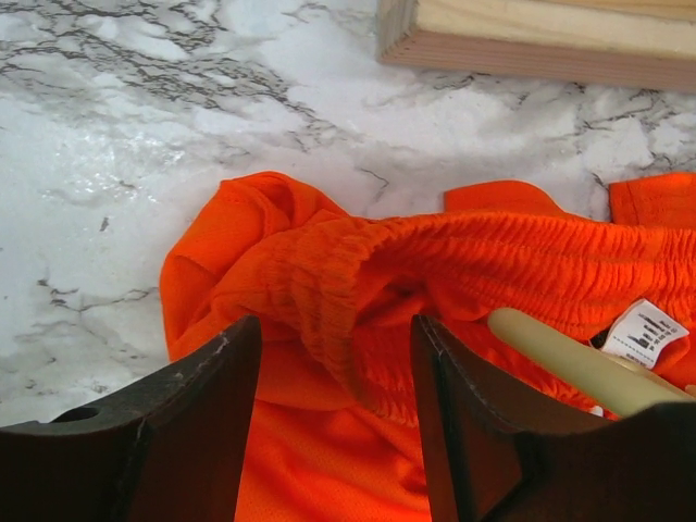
the point at (479, 439) z distance from camera: 7 centimeters
the point at (558, 47) z distance from camera: 18 centimeters
the point at (291, 122) z distance from camera: 21 centimeters
the point at (164, 284) z distance from camera: 18 centimeters
the point at (400, 410) z distance from camera: 17 centimeters
the point at (165, 206) z distance from camera: 21 centimeters
